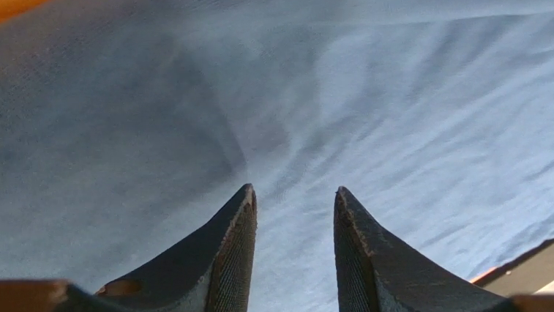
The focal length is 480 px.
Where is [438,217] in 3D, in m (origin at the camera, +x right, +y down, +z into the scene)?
(0.087, 0.033, 0.255)

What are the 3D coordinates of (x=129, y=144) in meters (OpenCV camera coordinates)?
(-0.040, -0.003, 0.131)

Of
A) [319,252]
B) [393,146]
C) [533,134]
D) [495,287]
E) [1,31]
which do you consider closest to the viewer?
[1,31]

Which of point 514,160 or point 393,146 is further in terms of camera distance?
point 514,160

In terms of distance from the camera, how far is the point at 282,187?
0.174 m

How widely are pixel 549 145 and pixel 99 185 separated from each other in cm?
23.8

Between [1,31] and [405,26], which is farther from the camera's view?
[405,26]

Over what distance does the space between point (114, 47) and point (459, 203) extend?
0.207 m

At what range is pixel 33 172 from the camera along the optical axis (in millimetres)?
122

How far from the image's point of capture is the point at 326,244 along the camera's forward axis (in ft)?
0.723

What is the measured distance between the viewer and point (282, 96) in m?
0.145

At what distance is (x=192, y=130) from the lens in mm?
138

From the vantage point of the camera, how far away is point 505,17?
0.169 m

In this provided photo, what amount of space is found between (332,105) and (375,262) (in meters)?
0.078

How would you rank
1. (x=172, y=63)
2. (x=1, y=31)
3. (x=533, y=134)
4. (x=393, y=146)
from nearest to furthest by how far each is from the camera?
(x=1, y=31)
(x=172, y=63)
(x=393, y=146)
(x=533, y=134)

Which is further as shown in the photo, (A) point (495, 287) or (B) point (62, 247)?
(A) point (495, 287)

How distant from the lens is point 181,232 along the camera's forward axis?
6.43 inches

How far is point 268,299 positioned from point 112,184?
0.119 meters

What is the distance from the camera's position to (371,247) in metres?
0.096

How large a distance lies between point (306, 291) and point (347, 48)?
14.1 centimetres

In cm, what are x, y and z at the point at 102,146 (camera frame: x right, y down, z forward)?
(-4.6, -0.3, 12.7)

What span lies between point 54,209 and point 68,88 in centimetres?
4.0

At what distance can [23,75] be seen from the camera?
0.339 ft
